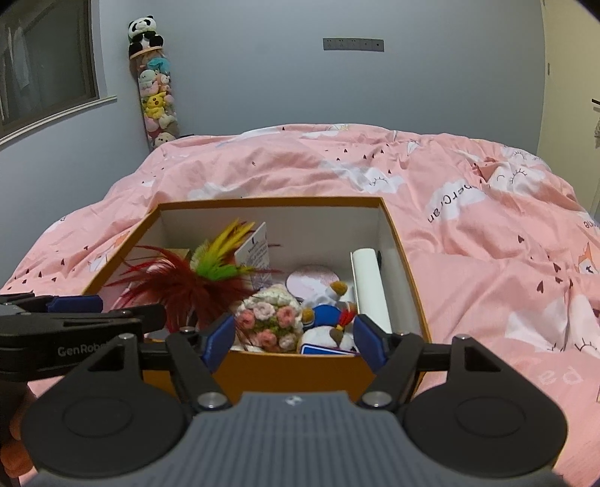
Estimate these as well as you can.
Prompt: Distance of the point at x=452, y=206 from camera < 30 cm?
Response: no

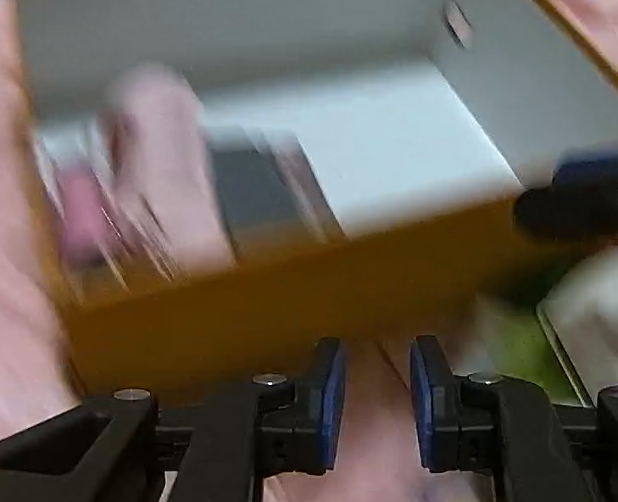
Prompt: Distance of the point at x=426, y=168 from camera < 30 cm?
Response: no

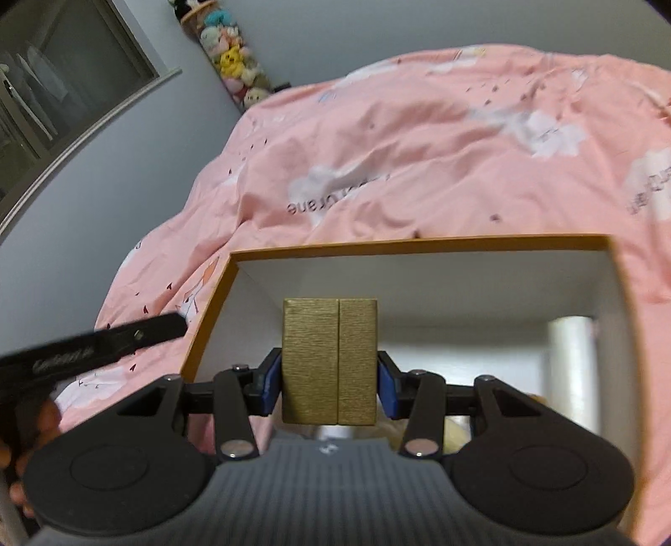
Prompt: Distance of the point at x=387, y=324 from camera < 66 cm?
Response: yes

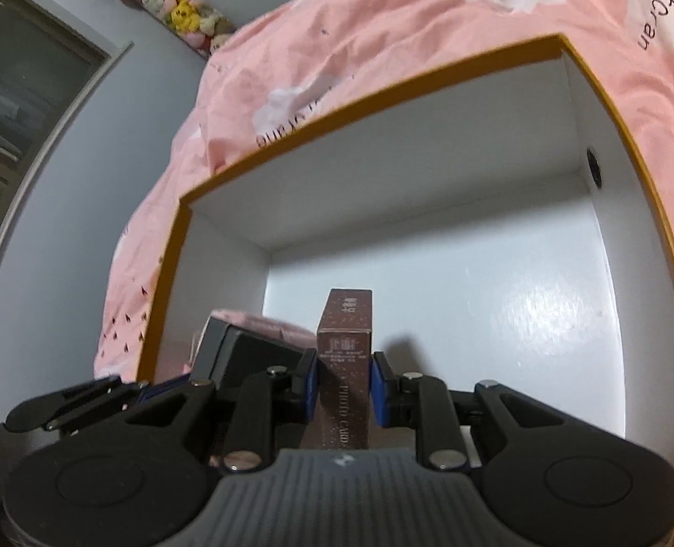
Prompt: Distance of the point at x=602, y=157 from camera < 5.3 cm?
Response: no

